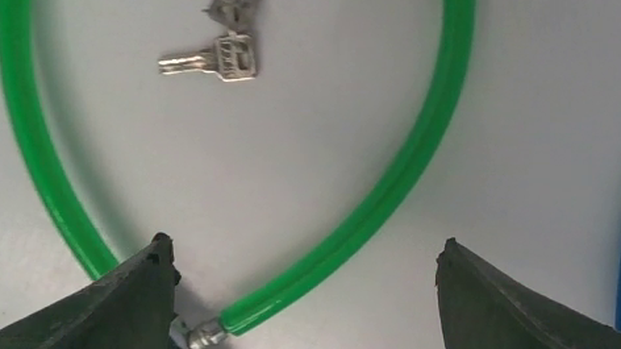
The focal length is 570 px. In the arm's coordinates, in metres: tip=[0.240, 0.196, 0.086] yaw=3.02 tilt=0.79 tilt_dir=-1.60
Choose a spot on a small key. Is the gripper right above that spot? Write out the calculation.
Small key: at (228, 59)
Spot straight below the gripper: (326, 206)
Offset right in the picture: about -0.040 m
Offset up in the picture: about 0.060 m
Picture right, in the arm's axes = (cos(yaw), sin(yaw)) = (cos(3.02), sin(3.02)) = (-0.993, 0.121)
Picture up, in the arm's axes = (-sin(yaw), cos(yaw)) = (-0.121, -0.993)
Move = offset right * picture right + offset up * picture up = -0.040 * (-0.993, 0.121) + 0.060 * (-0.121, -0.993) = (0.032, -0.064) m
Target = tip + move = (0.240, 0.196) + (0.032, -0.064) = (0.272, 0.132) m
Length of the move = sqrt(0.032^2 + (-0.064)^2) = 0.072 m
Lined up (within 0.02 m)? 0.072 >= 0.02, so no
